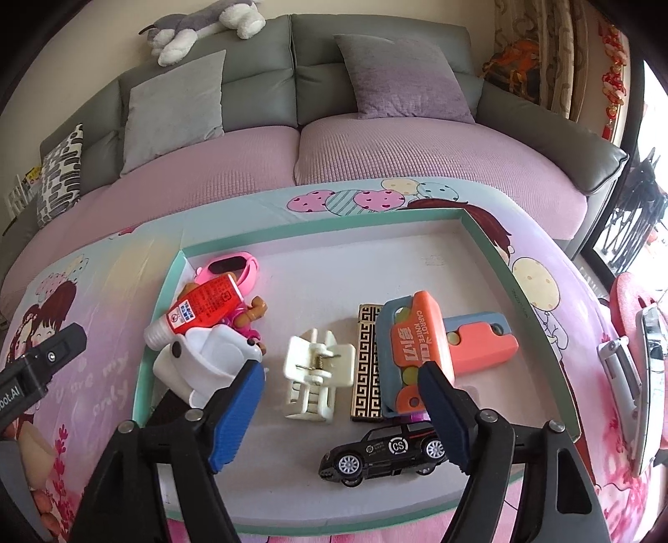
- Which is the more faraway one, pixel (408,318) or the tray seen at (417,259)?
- The tray seen at (417,259).
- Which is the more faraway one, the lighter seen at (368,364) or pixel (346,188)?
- Pixel (346,188).
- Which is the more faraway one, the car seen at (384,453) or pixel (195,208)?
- Pixel (195,208).
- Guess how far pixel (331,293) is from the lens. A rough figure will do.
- 21 centimeters.
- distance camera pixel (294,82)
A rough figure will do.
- 68 centimeters.
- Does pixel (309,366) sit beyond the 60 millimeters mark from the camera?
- Yes.
